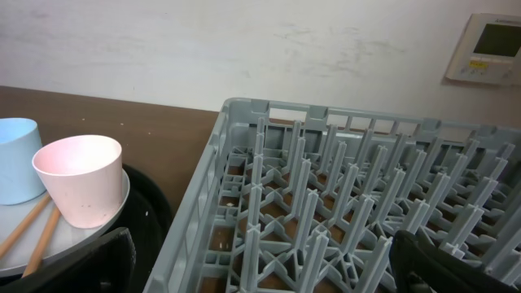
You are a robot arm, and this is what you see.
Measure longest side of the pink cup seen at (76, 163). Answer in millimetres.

97 mm.

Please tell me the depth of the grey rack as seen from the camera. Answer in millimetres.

Somewhere near 302 mm.

